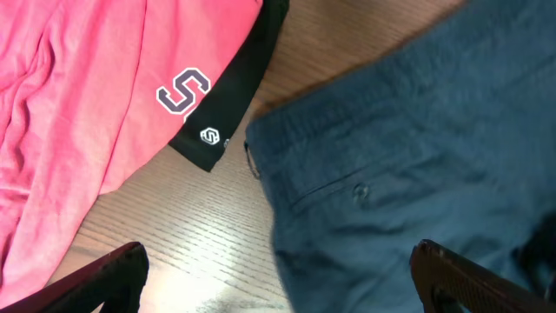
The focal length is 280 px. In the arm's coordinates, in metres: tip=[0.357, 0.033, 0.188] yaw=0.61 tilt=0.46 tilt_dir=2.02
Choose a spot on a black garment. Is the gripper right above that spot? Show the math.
Black garment: at (217, 116)
Going straight down, the gripper lands at: (264, 189)
Offset right in the image: about -0.048 m
Offset up in the image: about 0.074 m
Image right, in the arm's axes = (cos(yaw), sin(yaw)) = (cos(0.61), sin(0.61)) = (0.820, 0.573)
Image up, in the arm's axes = (-sin(yaw), cos(yaw)) = (-0.573, 0.820)
Move = offset right * image right + offset up * image up = -0.048 * (0.820, 0.573) + 0.074 * (-0.573, 0.820) = (-0.082, 0.033) m
Goal = tip + move = (0.357, 0.033) + (-0.082, 0.033) = (0.275, 0.066) m
Length of the move = sqrt((-0.082)^2 + 0.033^2) = 0.088 m
Lined up (within 0.02 m)? 0.088 >= 0.02, so no
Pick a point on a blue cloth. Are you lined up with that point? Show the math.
Blue cloth: at (404, 157)
Going straight down, the gripper lands at: (264, 189)
Offset right in the image: about 0.148 m
Offset up in the image: about 0.034 m
Image right, in the arm's axes = (cos(yaw), sin(yaw)) = (cos(0.61), sin(0.61)) = (0.820, 0.573)
Image up, in the arm's axes = (-sin(yaw), cos(yaw)) = (-0.573, 0.820)
Move = offset right * image right + offset up * image up = 0.148 * (0.820, 0.573) + 0.034 * (-0.573, 0.820) = (0.102, 0.113) m
Goal = tip + move = (0.357, 0.033) + (0.102, 0.113) = (0.459, 0.146) m
Length of the move = sqrt(0.102^2 + 0.113^2) = 0.152 m
Lined up (within 0.02 m)? 0.152 >= 0.02, so no
